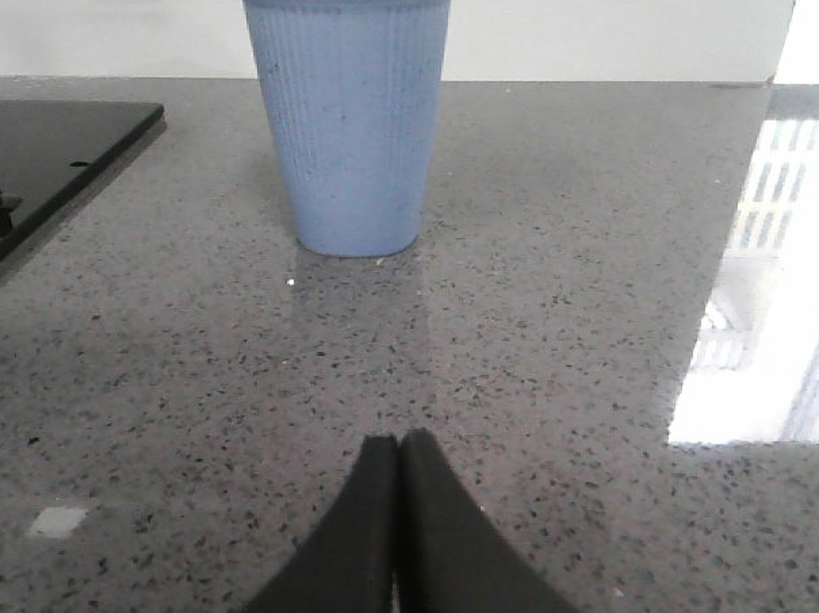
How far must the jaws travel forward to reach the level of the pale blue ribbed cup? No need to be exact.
approximately 0.15 m
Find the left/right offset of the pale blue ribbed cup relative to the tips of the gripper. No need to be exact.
left by 0.02 m
